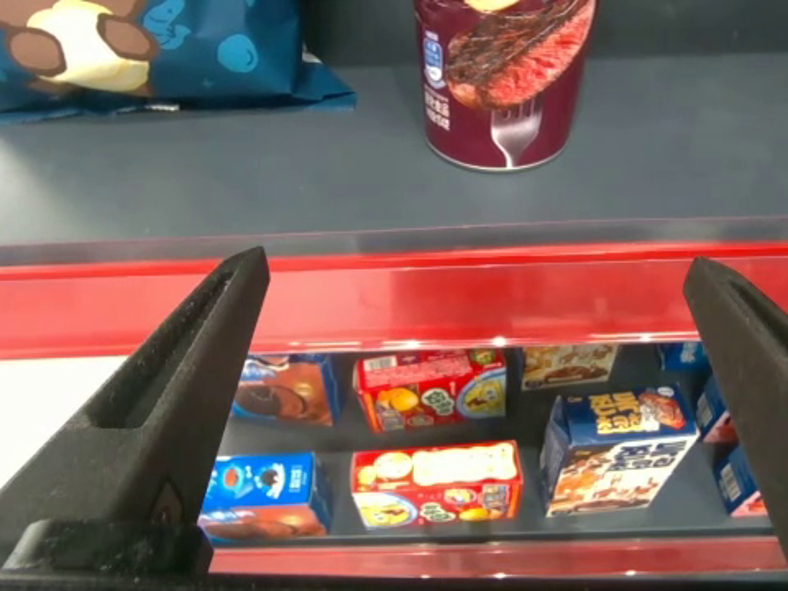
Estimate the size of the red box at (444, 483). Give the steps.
Actual span: about 14.3 cm
Opposite edges: (352, 491), (522, 478)
Span in pixels = sqrt((522 - 352)^2 + (491 - 478)^2) = 170 px
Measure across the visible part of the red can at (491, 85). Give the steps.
Actual span: about 5.9 cm
Opposite edges: (424, 85), (578, 85)
Span in pixels = 578 - 424 = 154 px
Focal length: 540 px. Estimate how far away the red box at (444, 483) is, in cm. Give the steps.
Depth = focal length * actual span / span in pixels = 540 * 14.3 / 170 = 45.4 cm
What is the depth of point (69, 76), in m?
0.227
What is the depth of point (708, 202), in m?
0.207
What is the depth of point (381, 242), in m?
0.202
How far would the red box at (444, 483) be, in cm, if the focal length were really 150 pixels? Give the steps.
Depth = focal length * actual span / span in pixels = 150 * 14.3 / 170 = 12.6 cm
